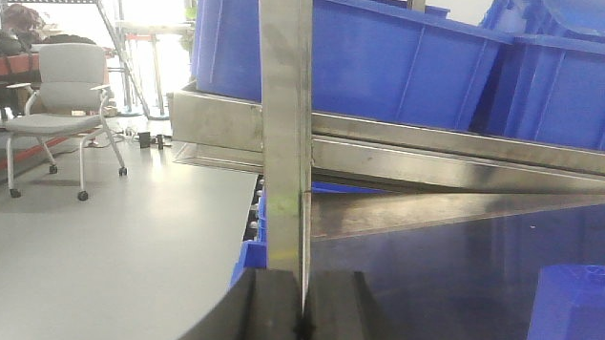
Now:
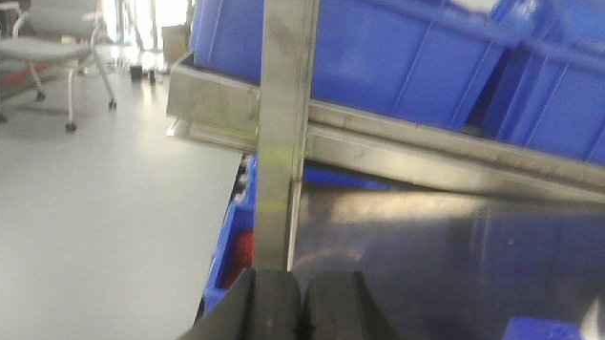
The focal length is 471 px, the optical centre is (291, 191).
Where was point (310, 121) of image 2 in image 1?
[314, 132]
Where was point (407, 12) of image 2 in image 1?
[399, 21]
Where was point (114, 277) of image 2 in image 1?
[131, 335]
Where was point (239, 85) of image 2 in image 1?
[242, 102]
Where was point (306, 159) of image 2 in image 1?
[313, 168]
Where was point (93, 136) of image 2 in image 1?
[105, 201]
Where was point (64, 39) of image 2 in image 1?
[74, 112]
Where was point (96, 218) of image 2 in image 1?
[111, 278]
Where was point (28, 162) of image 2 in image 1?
[42, 231]
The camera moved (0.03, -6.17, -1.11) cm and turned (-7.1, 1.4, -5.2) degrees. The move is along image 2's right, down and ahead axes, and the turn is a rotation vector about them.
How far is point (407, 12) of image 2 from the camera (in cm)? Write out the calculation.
Match in image 1: (399, 21)
Lens distortion: small
Without the rotation = (399, 21) rotated by (7.1, -1.4, 5.2) degrees = (411, -36)
Shift in y = -36 - 12 = -48 px
Pixels from centre = -36 - 191 = -227 px
Depth = (focal length · move down - pixels from centre · move ahead) / shift = (471 · (-6.17) - (-227) · (-1.11)) / (-48) = (-2906.07 - 251.97) / (-48) = -3158.04 / (-48) = 65.8 cm
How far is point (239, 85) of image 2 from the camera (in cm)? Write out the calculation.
Match in image 1: (242, 102)
Lens distortion: small
Without the rotation = (242, 102) rotated by (7.1, -1.4, 5.2) degrees = (240, 35)
Shift in y = 35 - 85 = -50 px
Pixels from centre = 35 - 191 = -156 px
Depth = (focal length · move down - pixels from centre · move ahead) / shift = (471 · (-6.17) - (-156) · (-1.11)) / (-50) = (-2906.07 - 173.16) / (-50) = -3079.23 / (-50) = 61.6 cm
